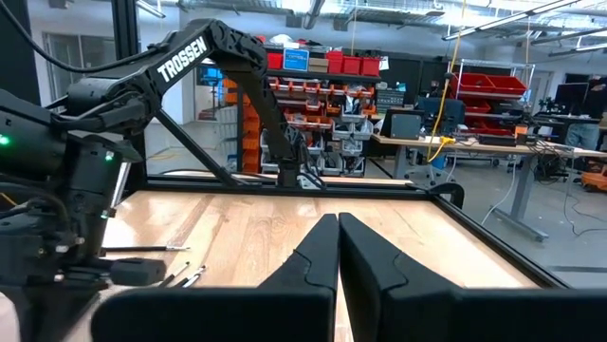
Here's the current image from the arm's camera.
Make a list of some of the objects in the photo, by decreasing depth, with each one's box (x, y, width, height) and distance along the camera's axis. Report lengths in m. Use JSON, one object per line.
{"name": "computer monitor", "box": [555, 83, 34, 32], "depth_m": 4.363}
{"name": "red plastic bin", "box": [487, 75, 39, 21], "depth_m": 3.828}
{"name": "red plastic bin", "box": [452, 73, 43, 20], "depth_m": 3.777}
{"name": "red plastic bin", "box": [463, 99, 28, 14], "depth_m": 3.722}
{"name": "wooden desk", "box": [373, 134, 234, 108], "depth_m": 2.798}
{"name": "clear plastic bin", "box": [343, 157, 22, 20], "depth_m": 2.377}
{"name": "clear plastic bin", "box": [322, 152, 21, 24], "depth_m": 2.335}
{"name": "clear plastic bin", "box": [340, 140, 23, 17], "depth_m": 2.269}
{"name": "clear plastic bin", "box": [353, 120, 21, 21], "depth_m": 2.237}
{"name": "clear plastic bin", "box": [332, 120, 22, 20], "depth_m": 2.237}
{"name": "red plastic bin", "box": [360, 58, 21, 19], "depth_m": 2.187}
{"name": "red plastic bin", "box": [342, 56, 19, 19], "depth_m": 2.187}
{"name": "cardboard box", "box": [308, 58, 21, 15], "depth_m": 2.183}
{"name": "red plastic bin", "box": [325, 51, 18, 23], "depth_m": 2.178}
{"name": "blue box", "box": [283, 49, 26, 22], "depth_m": 2.157}
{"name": "wooden desk", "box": [0, 192, 536, 150], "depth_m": 0.521}
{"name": "black pen", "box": [174, 265, 32, 23], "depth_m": 0.409}

